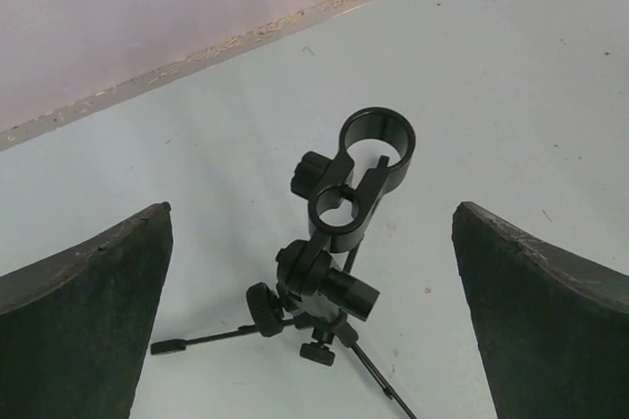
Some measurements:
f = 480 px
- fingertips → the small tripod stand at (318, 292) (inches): 1
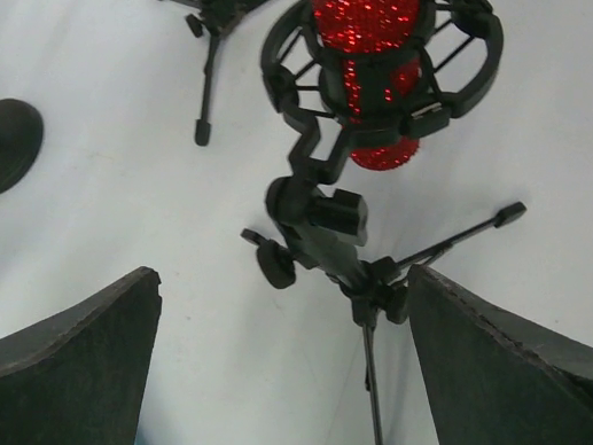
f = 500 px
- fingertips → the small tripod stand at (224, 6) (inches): 14
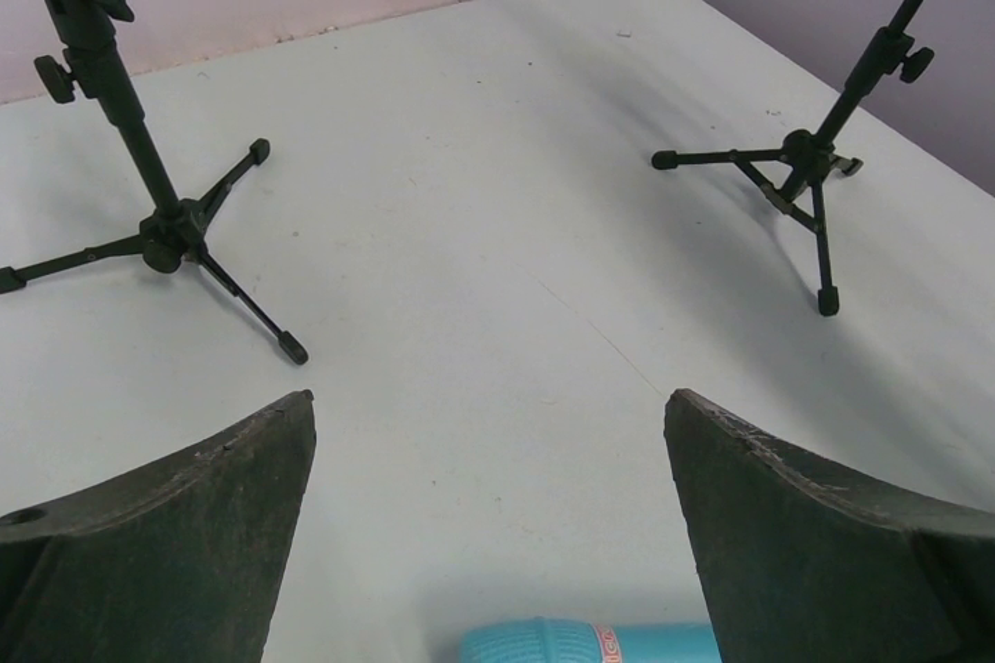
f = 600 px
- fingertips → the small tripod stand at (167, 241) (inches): 13
